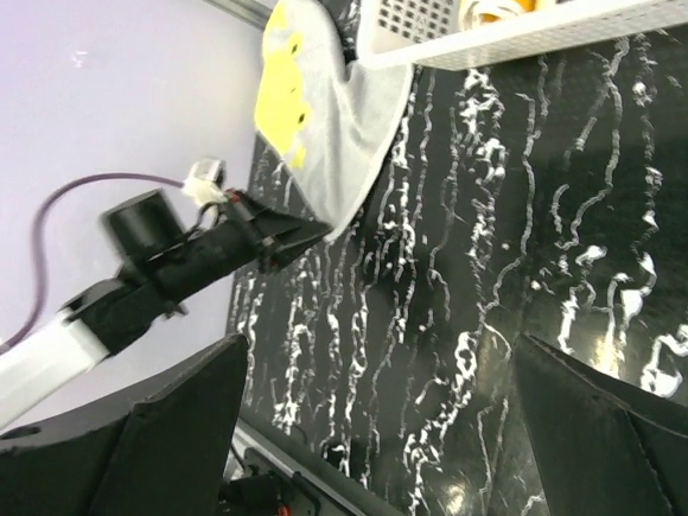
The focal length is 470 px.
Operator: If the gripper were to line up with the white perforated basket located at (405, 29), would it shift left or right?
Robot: Right
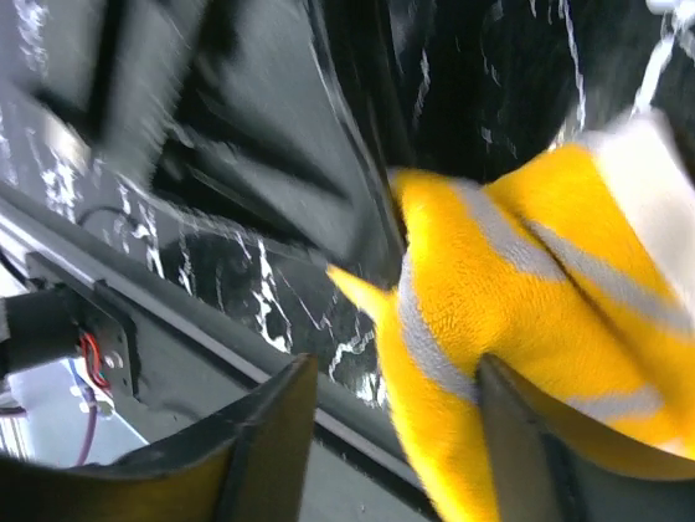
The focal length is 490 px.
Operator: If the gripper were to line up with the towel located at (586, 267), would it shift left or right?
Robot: Right
